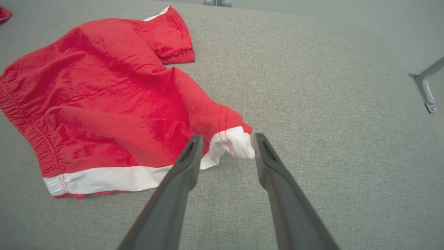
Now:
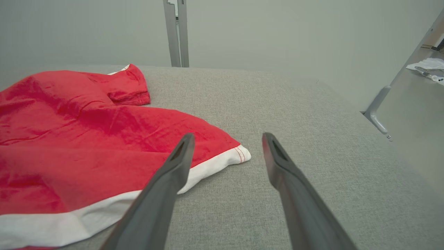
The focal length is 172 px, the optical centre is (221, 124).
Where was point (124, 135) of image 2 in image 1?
[175, 99]
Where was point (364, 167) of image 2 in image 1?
[398, 156]
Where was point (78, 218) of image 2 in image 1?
[149, 173]
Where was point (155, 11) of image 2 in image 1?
out of view
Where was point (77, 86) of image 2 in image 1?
[125, 43]
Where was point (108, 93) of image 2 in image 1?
[155, 50]
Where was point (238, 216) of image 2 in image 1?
hidden
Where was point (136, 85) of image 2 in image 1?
[179, 38]
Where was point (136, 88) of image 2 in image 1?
[180, 43]
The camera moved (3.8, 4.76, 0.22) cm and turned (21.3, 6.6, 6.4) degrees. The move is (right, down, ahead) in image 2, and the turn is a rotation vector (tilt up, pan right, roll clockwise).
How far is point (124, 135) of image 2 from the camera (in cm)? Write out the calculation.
Same point in image 1: (175, 99)
Lens distortion: small
Without the rotation = (175, 99) rotated by (-21.3, -6.6, -6.4) degrees = (153, 171)
Shift in y = 171 - 135 = 36 px
Pixels from centre = 171 - 124 = 47 px
Depth = (focal length * move down - pixels from centre * move ahead) / shift = (172 * 4.76 - 47 * 0.22) / 36 = (818.72 - 10.34) / 36 = 808.38 / 36 = 22.5 cm
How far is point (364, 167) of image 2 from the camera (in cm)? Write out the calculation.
Same point in image 1: (398, 156)
Lens distortion: too large to triangulate
Depth by eye ~ 24.2 cm
